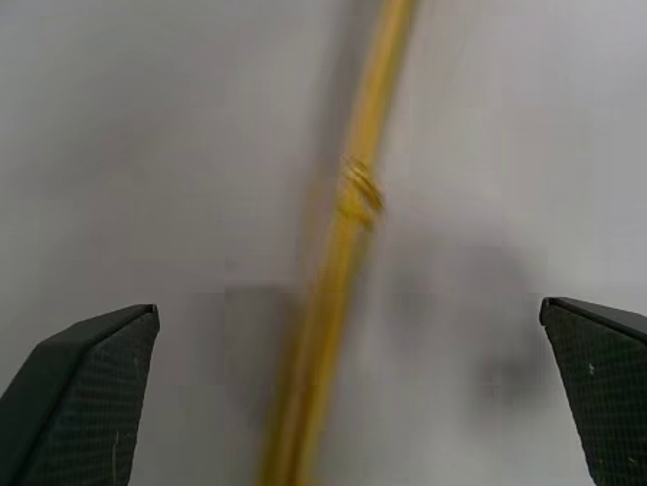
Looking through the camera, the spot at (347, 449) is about 4 inches away.
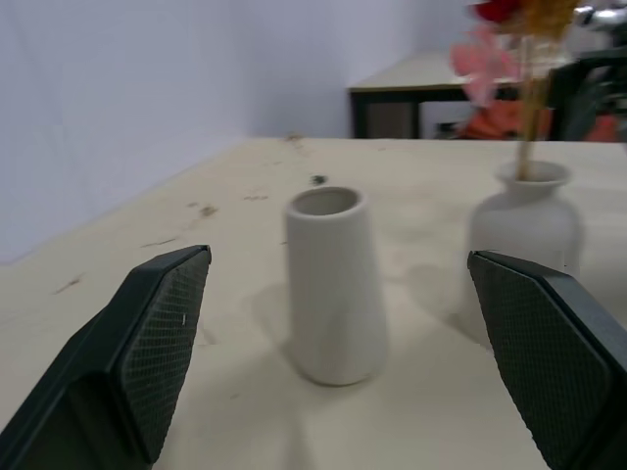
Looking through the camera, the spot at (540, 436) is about 3 inches away.
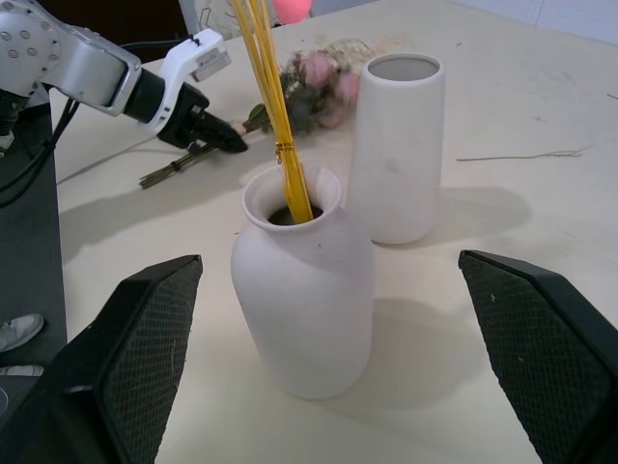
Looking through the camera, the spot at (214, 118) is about 16 inches away.
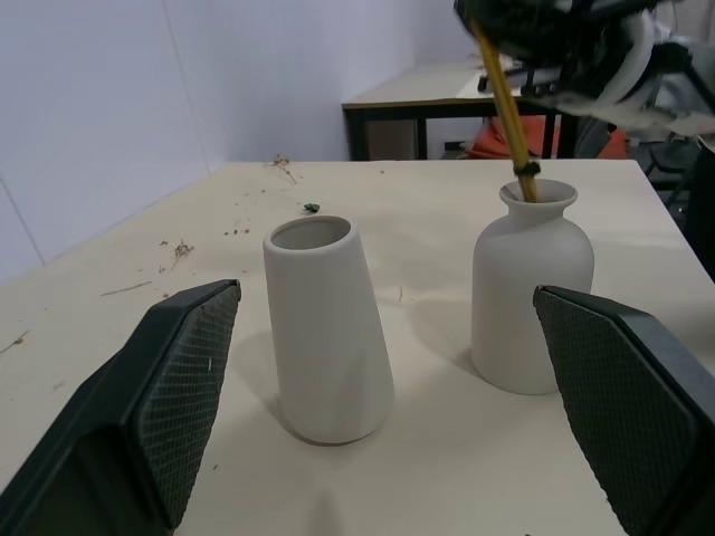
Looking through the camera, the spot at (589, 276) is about 10 inches away.
